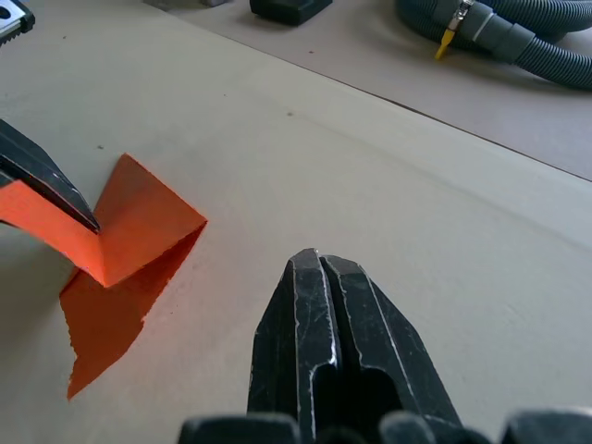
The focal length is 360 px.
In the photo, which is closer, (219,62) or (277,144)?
(277,144)

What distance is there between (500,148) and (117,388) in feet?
0.789

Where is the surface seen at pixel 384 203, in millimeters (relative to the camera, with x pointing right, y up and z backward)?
(47, 9, -192)

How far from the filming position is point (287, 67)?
0.275 metres

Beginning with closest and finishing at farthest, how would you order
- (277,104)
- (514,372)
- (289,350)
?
1. (289,350)
2. (514,372)
3. (277,104)

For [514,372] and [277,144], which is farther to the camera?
[277,144]

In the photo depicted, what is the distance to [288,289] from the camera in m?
0.072

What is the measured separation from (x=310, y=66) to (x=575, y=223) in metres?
0.202

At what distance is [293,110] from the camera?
0.241 metres

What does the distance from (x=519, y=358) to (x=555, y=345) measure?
18 mm

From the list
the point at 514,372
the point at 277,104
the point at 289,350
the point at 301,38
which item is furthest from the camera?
the point at 301,38

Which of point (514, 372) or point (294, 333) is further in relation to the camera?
point (514, 372)

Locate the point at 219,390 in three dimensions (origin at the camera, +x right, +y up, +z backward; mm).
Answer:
(-29, -64, -135)

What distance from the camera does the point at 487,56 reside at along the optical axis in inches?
11.39

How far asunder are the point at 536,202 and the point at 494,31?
0.498ft

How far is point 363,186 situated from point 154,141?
0.126m

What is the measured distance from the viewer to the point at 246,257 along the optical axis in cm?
16.7

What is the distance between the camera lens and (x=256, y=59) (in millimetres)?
280

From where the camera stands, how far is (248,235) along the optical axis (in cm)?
17.5

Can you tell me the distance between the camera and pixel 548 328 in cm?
15.1

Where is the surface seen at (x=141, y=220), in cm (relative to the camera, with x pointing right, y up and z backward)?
(-7.4, 0.0, -17.3)

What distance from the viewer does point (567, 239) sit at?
0.595ft
